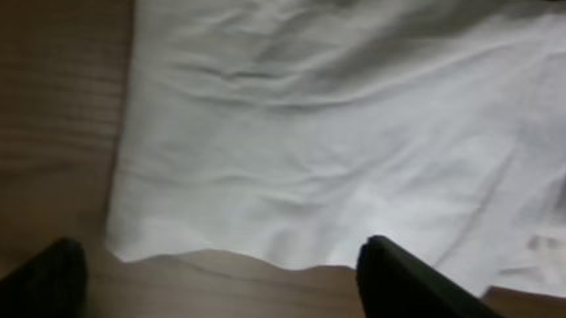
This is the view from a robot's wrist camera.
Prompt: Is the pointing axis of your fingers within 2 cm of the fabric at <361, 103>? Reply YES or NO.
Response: NO

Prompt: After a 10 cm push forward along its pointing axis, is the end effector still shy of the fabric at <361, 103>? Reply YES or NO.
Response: NO

